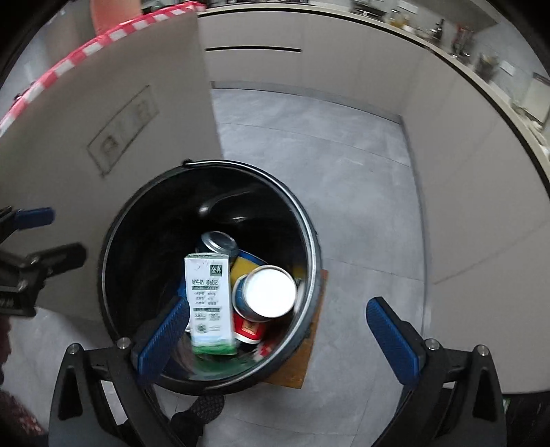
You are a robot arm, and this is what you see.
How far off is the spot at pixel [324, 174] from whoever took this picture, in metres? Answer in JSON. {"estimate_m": 1.090}
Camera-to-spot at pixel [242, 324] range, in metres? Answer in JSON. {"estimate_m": 0.267}
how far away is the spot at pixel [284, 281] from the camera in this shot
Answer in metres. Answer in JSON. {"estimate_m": 0.212}
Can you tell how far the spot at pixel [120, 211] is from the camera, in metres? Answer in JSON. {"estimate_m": 0.210}
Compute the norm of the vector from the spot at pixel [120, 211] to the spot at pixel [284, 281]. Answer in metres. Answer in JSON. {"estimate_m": 0.216}
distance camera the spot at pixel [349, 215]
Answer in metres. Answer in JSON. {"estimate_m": 0.989}
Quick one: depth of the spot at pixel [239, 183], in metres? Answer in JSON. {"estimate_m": 0.245}
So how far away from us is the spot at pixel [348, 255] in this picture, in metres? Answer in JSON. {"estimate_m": 0.906}
